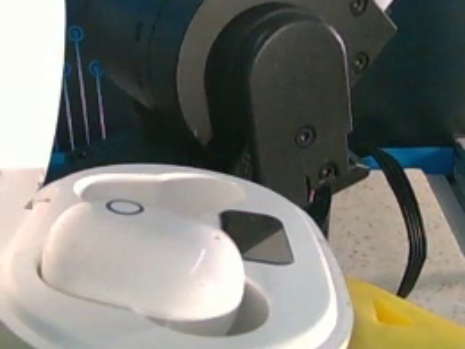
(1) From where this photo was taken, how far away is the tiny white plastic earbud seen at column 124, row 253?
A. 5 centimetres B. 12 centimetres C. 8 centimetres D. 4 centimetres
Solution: C. 8 centimetres
